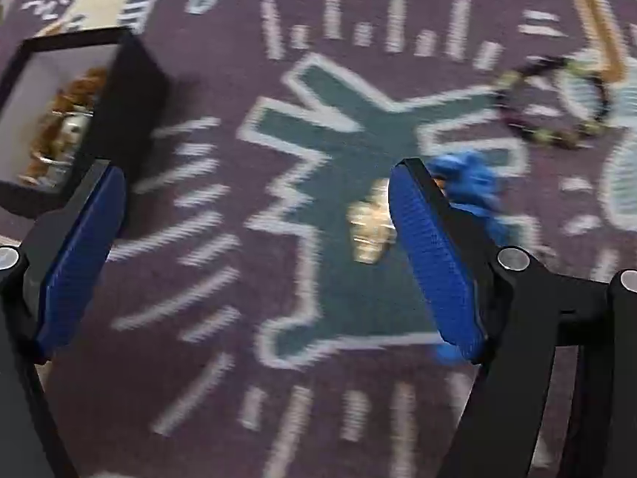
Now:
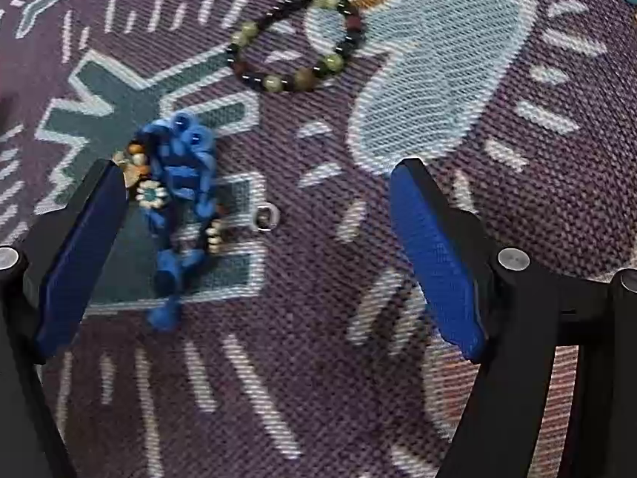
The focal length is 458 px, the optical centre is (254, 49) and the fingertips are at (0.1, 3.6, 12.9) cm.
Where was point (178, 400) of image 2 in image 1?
[442, 431]
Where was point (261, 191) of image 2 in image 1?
[537, 235]
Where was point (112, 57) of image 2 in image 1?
[345, 68]
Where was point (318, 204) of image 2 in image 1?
[582, 251]
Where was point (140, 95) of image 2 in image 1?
[393, 118]
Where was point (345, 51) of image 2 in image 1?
[600, 120]
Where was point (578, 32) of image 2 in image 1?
out of view
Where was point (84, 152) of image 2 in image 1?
[324, 168]
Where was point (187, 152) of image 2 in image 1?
[473, 191]
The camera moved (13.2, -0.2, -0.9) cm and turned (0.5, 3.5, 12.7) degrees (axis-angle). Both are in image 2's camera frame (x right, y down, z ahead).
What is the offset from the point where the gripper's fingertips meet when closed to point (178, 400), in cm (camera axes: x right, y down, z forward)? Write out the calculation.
Same point in image 1: (442, 431)
Lens distortion: too large to triangulate
Depth by eye ≈ 14.1 cm
Right of the camera ≈ -3.0 cm
Down from the camera ≈ 14.0 cm
From the fingertips = (right, down, depth) − fingertips = (-3.0, 14.0, 14.1) − (0.1, 3.6, 12.9) = (-3.1, 10.4, 1.2) cm
Between the fingers? no
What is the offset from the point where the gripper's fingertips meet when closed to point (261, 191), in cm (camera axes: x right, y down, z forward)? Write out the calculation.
Same point in image 1: (537, 235)
Lens distortion: too large to triangulate
Depth by eye ≈ 18.7 cm
Right of the camera ≈ 0.3 cm
Down from the camera ≈ 6.0 cm
From the fingertips = (right, down, depth) − fingertips = (0.3, 6.0, 18.7) − (0.1, 3.6, 12.9) = (0.2, 2.4, 5.8) cm
Between the fingers? no
